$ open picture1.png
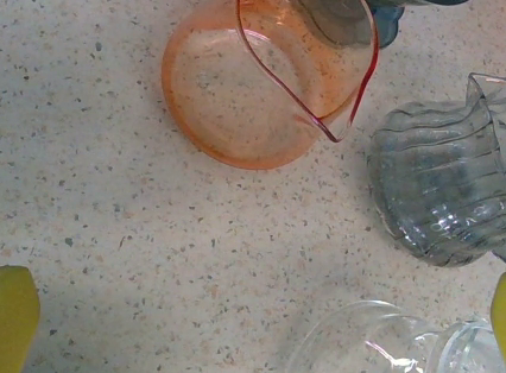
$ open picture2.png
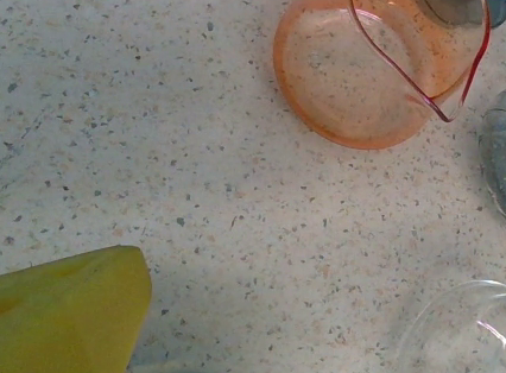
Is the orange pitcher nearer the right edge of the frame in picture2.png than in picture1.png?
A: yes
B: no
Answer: A
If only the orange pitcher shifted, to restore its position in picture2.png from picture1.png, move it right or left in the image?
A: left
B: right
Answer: B
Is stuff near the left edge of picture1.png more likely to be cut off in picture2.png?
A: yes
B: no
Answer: B
